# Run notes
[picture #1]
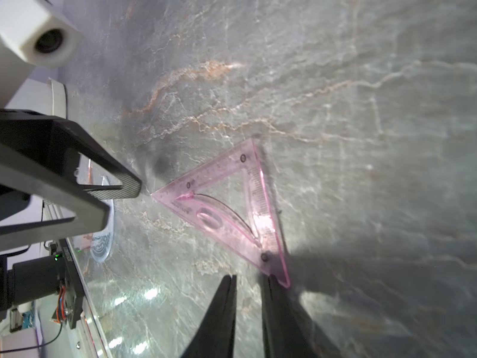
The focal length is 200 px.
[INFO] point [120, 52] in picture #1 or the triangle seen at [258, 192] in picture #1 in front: The triangle seen at [258, 192] in picture #1
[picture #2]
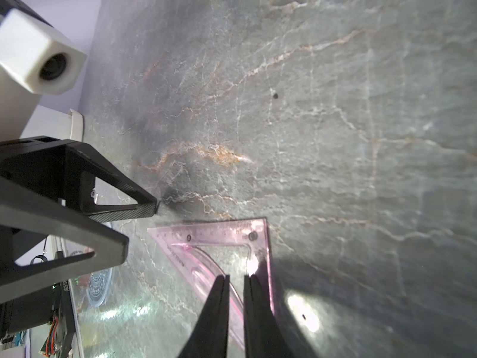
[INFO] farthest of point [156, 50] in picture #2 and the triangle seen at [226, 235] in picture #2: Point [156, 50] in picture #2
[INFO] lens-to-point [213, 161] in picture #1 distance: 5.1 inches
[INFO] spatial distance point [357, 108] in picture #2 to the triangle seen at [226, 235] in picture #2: 3.5 inches
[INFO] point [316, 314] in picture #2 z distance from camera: 3.3 inches
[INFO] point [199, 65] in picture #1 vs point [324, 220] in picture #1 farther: Point [199, 65] in picture #1
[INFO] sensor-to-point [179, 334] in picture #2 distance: 5.5 inches
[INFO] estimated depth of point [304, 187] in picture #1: 3.5 inches
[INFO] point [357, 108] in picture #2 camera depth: 3.2 inches
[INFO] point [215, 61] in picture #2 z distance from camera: 5.7 inches
